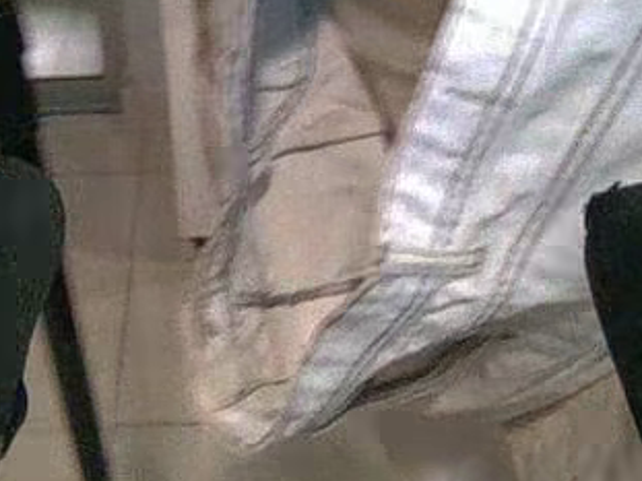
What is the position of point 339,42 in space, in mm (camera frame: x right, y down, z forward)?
(11, -113, 471)

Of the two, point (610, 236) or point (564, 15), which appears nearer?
point (610, 236)

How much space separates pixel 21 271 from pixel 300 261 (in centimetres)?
44.0

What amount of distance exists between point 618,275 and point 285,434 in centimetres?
30.8

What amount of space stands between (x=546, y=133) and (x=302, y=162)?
8.44 inches

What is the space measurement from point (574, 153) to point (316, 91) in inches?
8.07

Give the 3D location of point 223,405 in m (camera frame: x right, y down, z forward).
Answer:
(-0.050, 0.084, 0.443)

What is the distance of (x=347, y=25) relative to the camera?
0.456 m

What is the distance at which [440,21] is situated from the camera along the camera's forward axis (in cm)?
40.2

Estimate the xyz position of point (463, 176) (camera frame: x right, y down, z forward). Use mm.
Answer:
(53, -24, 316)

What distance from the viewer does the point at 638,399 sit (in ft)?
0.311

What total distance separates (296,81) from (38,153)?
16.3cm

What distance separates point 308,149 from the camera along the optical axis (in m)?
0.503

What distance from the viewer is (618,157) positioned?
31.8cm

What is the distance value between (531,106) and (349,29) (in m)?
0.176

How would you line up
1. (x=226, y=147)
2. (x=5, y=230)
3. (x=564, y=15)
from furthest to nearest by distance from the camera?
(x=226, y=147), (x=564, y=15), (x=5, y=230)

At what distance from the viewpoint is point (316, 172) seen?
0.510 meters

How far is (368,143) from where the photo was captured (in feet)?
1.671

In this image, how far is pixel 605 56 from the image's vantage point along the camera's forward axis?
301 millimetres

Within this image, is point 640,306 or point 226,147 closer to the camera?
point 640,306

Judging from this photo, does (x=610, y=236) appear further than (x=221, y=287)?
No

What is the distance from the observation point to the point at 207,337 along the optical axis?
45.3 centimetres

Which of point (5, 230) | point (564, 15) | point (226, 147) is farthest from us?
point (226, 147)
